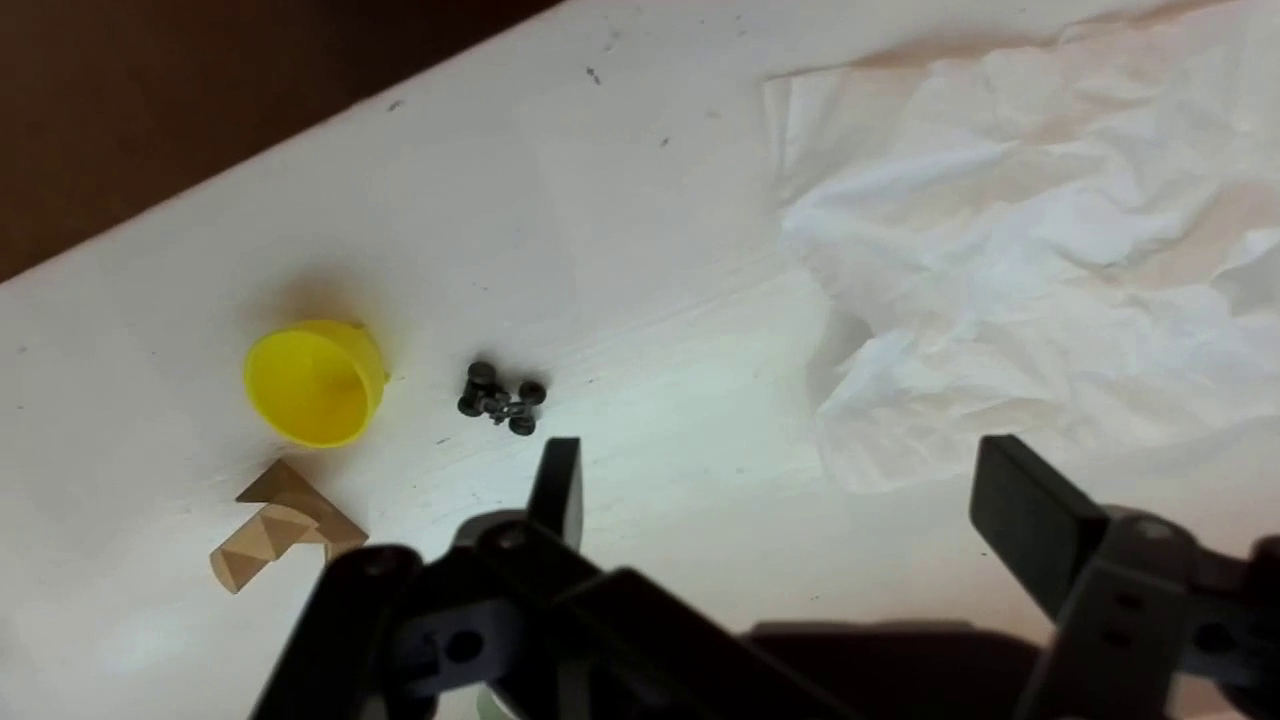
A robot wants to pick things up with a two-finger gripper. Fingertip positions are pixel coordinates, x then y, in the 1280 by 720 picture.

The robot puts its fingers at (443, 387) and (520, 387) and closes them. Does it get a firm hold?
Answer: No

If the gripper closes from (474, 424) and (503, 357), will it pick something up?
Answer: Yes

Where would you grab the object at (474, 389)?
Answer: [[491, 433], [517, 356]]

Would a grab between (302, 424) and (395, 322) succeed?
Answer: Yes

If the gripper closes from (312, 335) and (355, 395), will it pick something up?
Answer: No

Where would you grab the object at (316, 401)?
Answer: [[271, 302], [398, 422]]

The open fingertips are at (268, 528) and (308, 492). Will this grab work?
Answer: No

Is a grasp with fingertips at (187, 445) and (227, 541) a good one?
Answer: No

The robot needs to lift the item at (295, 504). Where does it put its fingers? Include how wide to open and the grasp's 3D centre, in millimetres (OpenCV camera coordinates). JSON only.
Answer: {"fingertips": [[273, 570], [286, 448]], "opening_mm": 85, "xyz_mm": [-195, 78, 390]}

